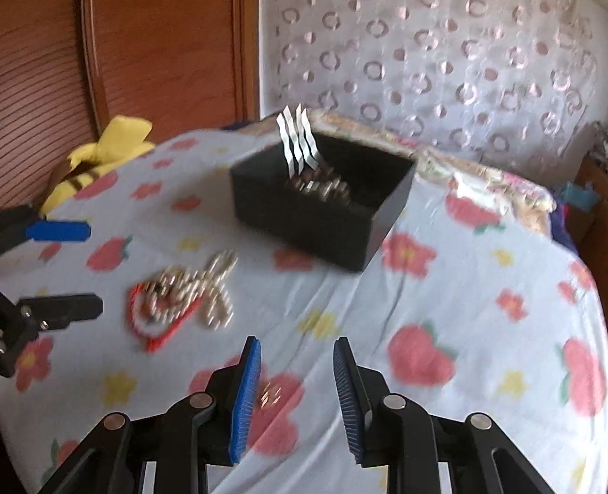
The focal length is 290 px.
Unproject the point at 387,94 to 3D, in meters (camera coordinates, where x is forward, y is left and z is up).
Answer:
(1.725, -0.560, 1.043)

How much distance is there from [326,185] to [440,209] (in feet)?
0.442

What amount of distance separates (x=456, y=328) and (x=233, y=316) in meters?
0.156

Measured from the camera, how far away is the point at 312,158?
29.8 cm

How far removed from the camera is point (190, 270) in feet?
0.707

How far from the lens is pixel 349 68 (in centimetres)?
172.1

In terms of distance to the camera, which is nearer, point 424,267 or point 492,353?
point 492,353

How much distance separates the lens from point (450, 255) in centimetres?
23.9

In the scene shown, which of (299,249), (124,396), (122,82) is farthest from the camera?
(122,82)

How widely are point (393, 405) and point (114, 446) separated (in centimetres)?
7.7

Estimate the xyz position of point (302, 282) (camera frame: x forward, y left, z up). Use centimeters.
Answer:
(21.0, 0.1, -2.6)

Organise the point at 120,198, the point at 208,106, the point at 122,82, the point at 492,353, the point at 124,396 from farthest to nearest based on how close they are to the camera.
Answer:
the point at 208,106 → the point at 122,82 → the point at 120,198 → the point at 492,353 → the point at 124,396

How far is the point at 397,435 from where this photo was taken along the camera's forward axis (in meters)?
0.062

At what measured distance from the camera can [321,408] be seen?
0.140 meters

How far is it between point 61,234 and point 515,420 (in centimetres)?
35.3

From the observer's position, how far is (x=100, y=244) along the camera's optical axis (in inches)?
9.36

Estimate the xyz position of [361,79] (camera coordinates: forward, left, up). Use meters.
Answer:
(1.735, -0.392, 1.159)

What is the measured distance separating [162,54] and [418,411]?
1.113 metres

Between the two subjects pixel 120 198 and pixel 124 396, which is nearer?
pixel 124 396

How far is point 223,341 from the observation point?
0.557 feet

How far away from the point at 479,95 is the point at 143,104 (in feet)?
5.997

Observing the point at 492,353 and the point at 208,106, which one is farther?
the point at 208,106

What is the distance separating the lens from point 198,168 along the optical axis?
354mm
